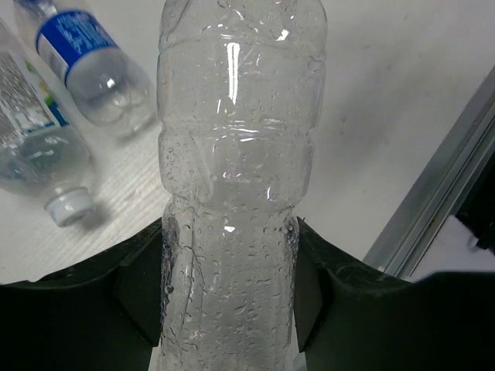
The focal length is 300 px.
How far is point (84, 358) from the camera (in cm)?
6.9
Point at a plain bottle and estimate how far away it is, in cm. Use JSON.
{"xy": [45, 168], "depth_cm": 21.5}
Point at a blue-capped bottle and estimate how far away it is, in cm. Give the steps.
Position in the image: (107, 84)
Opposite edges: (59, 78), (110, 37)
Span in pixels = √((110 − 59)² + (78 − 37)²) = 65 px
Actual span ≈ 5.3 cm
Distance = focal length × actual span ÷ span in pixels = 300 × 5.3 ÷ 65 = 24.5 cm
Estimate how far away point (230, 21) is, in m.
0.11
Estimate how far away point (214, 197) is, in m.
0.11
